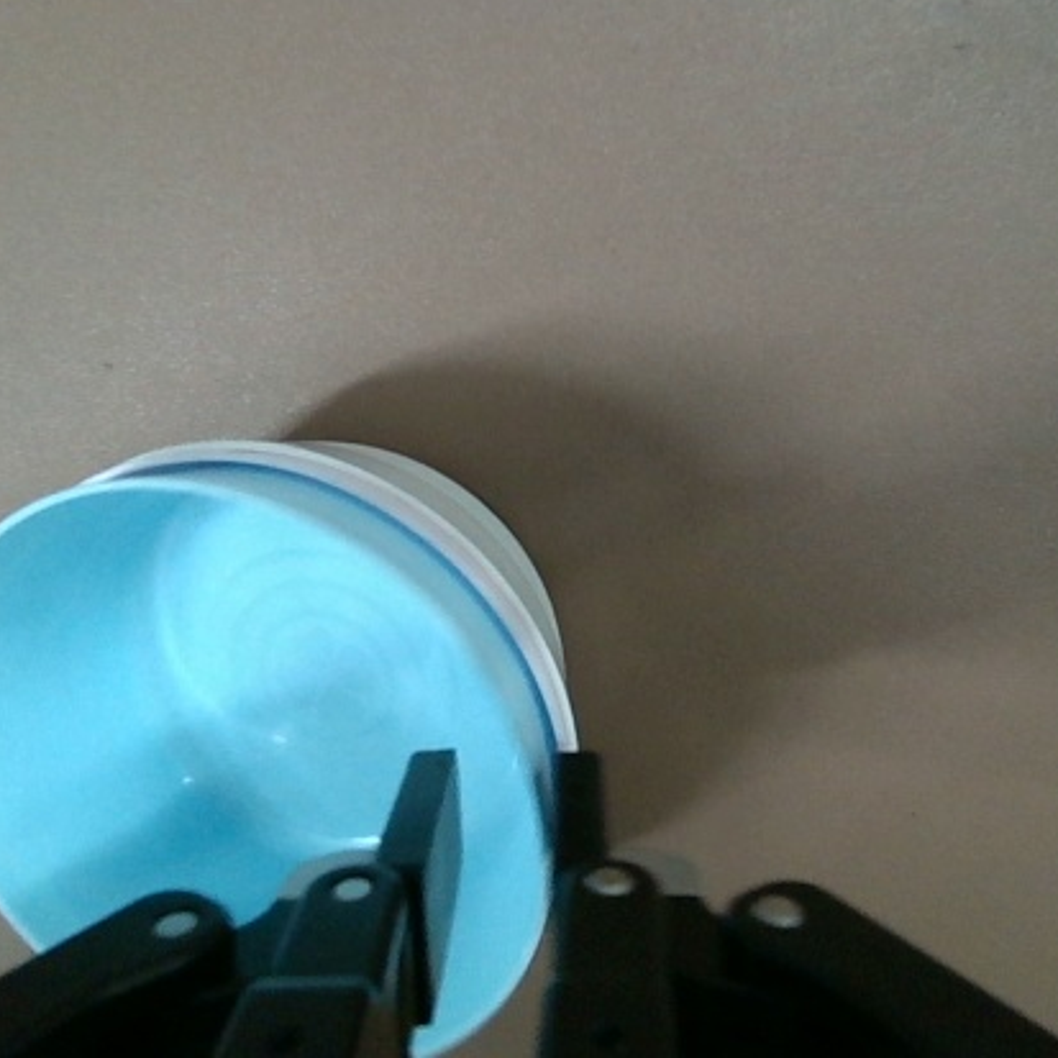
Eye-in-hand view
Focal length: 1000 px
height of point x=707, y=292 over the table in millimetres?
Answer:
0 mm
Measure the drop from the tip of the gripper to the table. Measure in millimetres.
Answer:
62 mm
